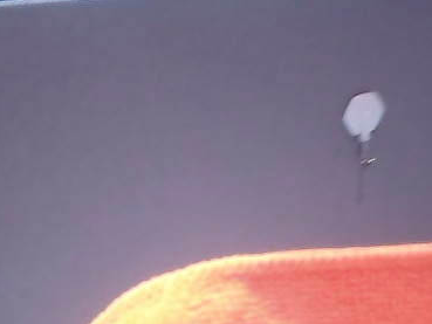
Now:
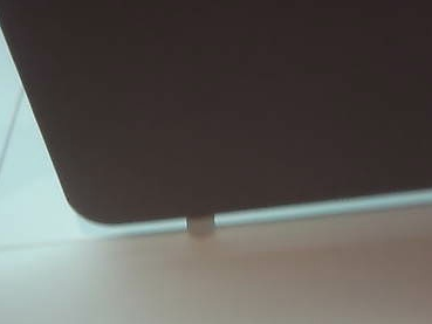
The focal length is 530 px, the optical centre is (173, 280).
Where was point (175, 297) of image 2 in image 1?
out of view
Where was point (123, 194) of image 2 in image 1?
out of view
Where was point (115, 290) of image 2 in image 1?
out of view
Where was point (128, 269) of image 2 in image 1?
out of view
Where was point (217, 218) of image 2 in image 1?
out of view
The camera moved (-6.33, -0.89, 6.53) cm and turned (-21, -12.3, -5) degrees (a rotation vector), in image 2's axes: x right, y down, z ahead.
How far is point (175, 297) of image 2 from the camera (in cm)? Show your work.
Same point in image 1: out of view, so can't triangulate
Estimated depth ~ 40.6 cm
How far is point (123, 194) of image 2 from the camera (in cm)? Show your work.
Same point in image 1: out of view, so can't triangulate
Estimated depth ~ 40.6 cm
